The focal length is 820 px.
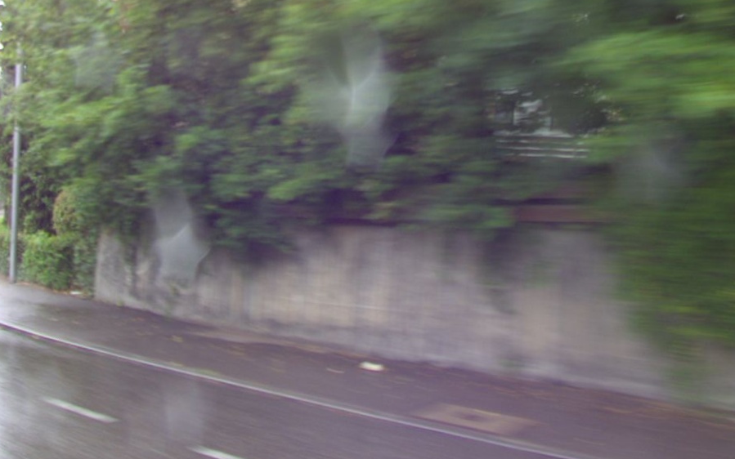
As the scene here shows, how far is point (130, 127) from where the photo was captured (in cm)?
966

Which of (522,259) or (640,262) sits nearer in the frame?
(640,262)

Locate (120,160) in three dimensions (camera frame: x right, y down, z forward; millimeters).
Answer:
(-3266, -883, 10431)

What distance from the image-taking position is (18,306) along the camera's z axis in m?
11.2

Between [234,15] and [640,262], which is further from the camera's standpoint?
[234,15]

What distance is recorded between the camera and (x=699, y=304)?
6605 mm

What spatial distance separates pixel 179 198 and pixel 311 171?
3.20 meters

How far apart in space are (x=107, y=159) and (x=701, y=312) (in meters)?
7.82

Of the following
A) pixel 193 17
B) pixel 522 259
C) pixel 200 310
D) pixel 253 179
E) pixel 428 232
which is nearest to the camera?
pixel 522 259

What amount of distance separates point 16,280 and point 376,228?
357 inches

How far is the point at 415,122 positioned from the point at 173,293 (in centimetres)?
452

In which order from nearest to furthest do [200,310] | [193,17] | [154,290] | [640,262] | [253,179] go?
[640,262], [253,179], [193,17], [200,310], [154,290]

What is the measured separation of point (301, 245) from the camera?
928 cm

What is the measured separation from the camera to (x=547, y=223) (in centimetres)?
734

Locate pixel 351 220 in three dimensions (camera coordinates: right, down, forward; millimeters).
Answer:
(-191, -90, 8783)

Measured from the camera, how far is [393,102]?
26.8 ft

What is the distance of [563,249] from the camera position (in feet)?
23.3

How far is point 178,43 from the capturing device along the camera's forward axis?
10.6 m

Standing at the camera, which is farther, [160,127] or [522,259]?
[160,127]

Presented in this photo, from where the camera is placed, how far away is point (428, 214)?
7.70 meters

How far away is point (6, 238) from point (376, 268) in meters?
12.2

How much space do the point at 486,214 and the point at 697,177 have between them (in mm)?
1703

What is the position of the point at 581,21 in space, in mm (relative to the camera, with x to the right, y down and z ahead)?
(1491, -1436, 5990)
